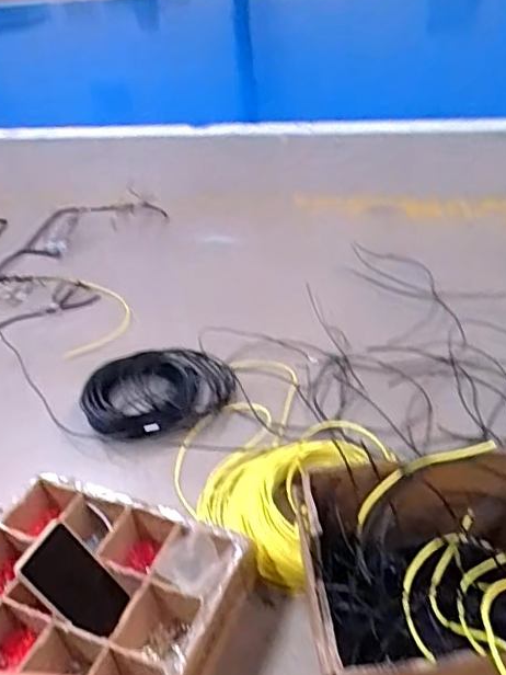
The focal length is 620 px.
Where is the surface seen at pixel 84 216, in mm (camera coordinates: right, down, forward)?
(-442, -318, 1629)

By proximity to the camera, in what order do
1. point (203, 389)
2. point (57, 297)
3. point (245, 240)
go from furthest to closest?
point (245, 240) > point (57, 297) > point (203, 389)

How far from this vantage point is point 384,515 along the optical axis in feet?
2.168

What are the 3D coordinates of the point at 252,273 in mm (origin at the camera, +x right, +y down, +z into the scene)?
(-2, -162, 1578)

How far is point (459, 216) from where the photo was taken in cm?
159.4

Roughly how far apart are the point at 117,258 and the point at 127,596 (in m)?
1.033

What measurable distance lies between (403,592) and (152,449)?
1.655 feet

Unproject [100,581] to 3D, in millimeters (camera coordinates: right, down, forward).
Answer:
(-182, 289, 739)

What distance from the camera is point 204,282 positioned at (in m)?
1.613

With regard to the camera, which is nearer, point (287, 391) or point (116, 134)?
point (287, 391)

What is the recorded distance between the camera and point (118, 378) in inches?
44.42

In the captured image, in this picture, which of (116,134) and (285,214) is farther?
(116,134)

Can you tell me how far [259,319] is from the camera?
156.5cm

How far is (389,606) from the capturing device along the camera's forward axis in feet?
1.985

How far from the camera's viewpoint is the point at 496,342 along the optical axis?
1.141 m

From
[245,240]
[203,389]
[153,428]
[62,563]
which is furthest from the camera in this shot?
[245,240]

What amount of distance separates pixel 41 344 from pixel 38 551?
0.642 m

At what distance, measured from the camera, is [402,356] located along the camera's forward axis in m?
1.144

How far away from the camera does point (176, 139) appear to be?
88.21 inches

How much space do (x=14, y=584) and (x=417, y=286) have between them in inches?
36.24

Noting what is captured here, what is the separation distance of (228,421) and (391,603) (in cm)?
50.6

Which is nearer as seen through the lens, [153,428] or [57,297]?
[153,428]

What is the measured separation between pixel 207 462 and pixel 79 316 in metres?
0.523
